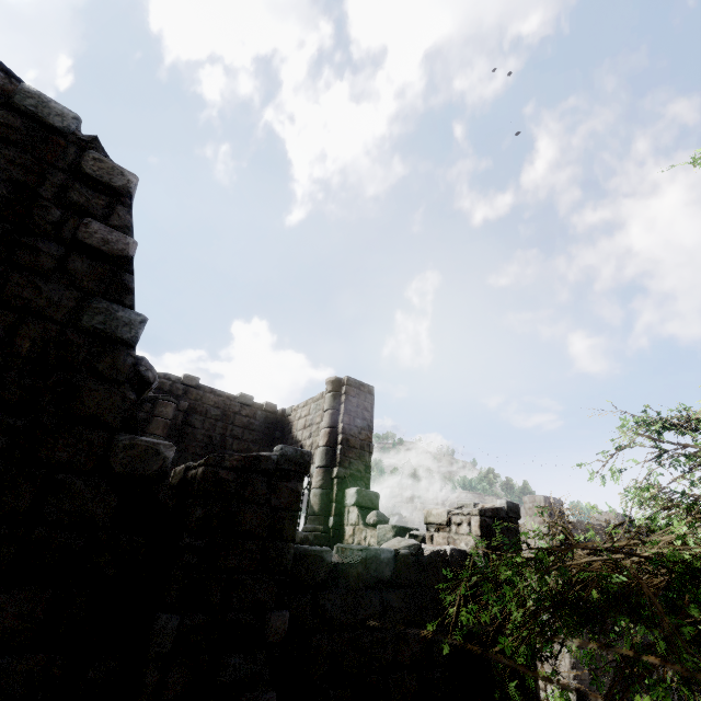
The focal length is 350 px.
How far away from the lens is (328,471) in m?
10.6

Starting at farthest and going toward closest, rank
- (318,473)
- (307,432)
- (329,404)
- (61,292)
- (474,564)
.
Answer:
1. (307,432)
2. (329,404)
3. (318,473)
4. (474,564)
5. (61,292)

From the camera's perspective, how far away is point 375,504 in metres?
9.90

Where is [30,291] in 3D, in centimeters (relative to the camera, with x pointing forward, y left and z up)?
(376, 344, 63)

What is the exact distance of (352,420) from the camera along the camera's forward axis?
11391 millimetres

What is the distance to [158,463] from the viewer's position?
395 cm

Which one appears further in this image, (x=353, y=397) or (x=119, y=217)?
(x=353, y=397)

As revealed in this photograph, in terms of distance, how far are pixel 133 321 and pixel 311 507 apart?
25.7ft

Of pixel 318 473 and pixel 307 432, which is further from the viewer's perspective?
pixel 307 432

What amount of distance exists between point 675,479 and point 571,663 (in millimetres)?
14976

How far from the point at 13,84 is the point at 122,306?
10.0 ft

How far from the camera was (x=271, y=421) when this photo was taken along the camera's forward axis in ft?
49.6

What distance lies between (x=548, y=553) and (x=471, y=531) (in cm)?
473

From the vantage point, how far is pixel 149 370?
425 cm

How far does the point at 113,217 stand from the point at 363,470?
9.13 m

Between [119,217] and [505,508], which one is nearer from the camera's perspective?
[119,217]

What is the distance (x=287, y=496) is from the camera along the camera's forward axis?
14.3ft

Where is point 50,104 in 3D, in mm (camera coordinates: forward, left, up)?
(4473, 3823, 3138)

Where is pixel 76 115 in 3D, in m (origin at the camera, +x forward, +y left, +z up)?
(4.63, 3.63, 3.11)

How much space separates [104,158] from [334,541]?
379 inches

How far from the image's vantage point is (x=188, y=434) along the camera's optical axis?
42.5ft

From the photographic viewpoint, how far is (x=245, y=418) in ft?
47.4

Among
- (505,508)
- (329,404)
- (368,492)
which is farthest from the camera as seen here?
(329,404)
